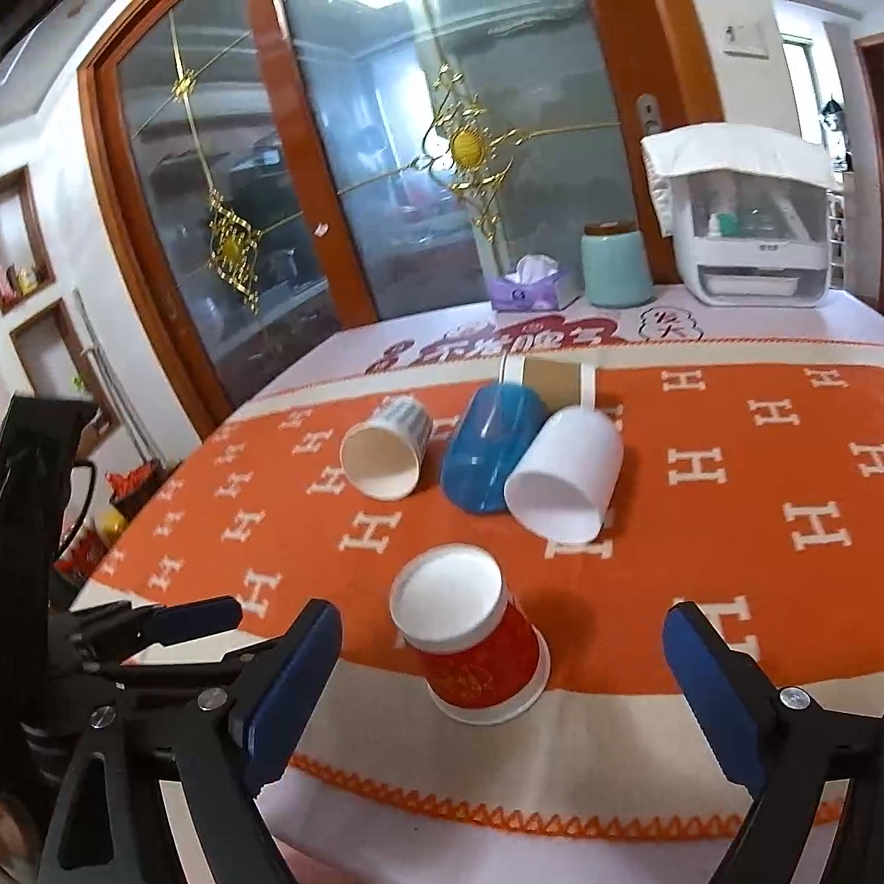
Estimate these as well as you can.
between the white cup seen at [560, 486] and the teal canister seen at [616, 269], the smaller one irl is the white cup.
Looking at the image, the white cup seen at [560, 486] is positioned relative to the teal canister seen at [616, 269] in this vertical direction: down.
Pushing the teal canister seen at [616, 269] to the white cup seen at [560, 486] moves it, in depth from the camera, closer
